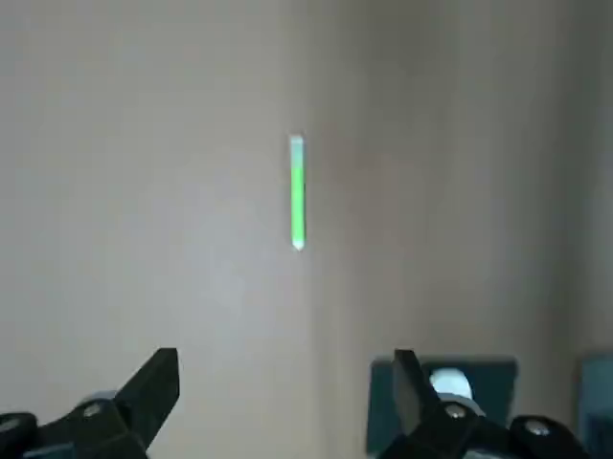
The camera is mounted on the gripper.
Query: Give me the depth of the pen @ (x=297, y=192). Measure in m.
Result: 0.444 m
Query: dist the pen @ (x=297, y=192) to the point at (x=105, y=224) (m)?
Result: 0.237 m
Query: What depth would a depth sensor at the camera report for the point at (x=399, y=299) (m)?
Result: 0.480 m
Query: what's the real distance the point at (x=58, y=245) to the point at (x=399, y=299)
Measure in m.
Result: 0.433 m
